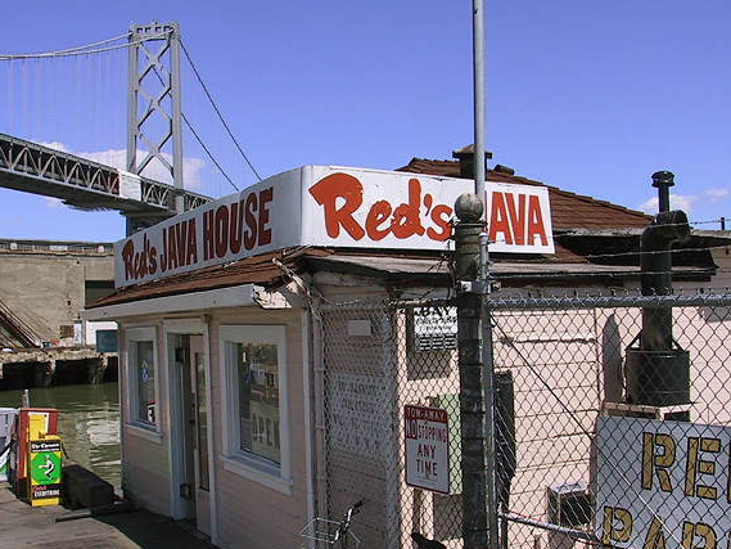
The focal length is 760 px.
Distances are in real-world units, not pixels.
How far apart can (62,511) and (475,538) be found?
8608 millimetres

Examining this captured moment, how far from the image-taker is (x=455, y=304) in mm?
3577

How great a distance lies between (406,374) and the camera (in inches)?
195

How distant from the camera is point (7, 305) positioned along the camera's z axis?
48.8 metres

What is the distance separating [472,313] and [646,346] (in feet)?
9.32

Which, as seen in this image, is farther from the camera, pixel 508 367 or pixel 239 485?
pixel 239 485

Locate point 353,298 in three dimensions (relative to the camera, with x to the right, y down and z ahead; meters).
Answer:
(-0.08, 0.17, 5.37)

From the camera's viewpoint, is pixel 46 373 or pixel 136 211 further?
pixel 136 211

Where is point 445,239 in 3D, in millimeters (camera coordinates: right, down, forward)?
(686, -298, 6483)

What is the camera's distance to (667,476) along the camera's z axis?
2842 millimetres

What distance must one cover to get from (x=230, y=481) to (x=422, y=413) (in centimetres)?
378

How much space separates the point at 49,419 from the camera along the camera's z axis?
11767 millimetres

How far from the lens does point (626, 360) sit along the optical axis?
19.5ft

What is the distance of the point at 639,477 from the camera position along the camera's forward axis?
293 centimetres

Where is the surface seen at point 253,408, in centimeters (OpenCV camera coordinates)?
(-104, 124, 705)

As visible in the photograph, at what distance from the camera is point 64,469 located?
459 inches

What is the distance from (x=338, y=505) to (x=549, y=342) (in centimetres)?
202

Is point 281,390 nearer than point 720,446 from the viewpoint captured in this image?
No

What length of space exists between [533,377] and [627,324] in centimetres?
116

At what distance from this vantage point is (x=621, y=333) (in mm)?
6259

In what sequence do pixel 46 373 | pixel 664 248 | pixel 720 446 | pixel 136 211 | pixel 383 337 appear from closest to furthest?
pixel 720 446
pixel 383 337
pixel 664 248
pixel 46 373
pixel 136 211

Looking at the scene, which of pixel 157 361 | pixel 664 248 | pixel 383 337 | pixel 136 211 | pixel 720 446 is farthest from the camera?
pixel 136 211

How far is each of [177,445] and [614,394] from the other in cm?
534
